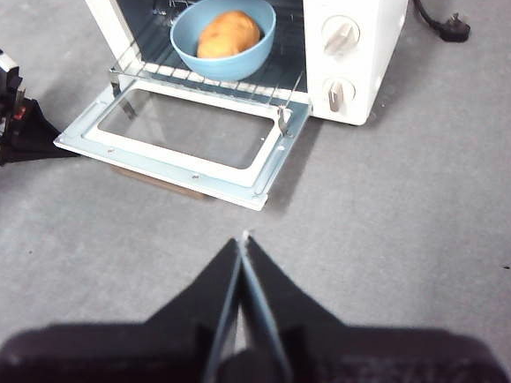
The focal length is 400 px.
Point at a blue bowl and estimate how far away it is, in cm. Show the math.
Pixel: (230, 69)
Edge pixels: (170, 37), (274, 37)
Size in the image = 274 − 170 = 104 px
Physical size ≈ 11.6 cm
Depth = focal length × physical size / size in the image = 400 × 11.6 / 104 = 44.6 cm
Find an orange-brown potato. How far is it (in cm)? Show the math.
Pixel: (232, 33)
Edge pixels: (198, 48), (254, 22)
Size in the image = √((254 − 198)² + (48 − 22)²) = 62 px
Physical size ≈ 7.0 cm
Depth = focal length × physical size / size in the image = 400 × 7.0 / 62 = 45.2 cm
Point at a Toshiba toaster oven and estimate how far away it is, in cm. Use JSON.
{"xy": [216, 138], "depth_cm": 54.3}
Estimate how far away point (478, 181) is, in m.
0.441
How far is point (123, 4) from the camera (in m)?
0.520
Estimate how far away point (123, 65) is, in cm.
59.4
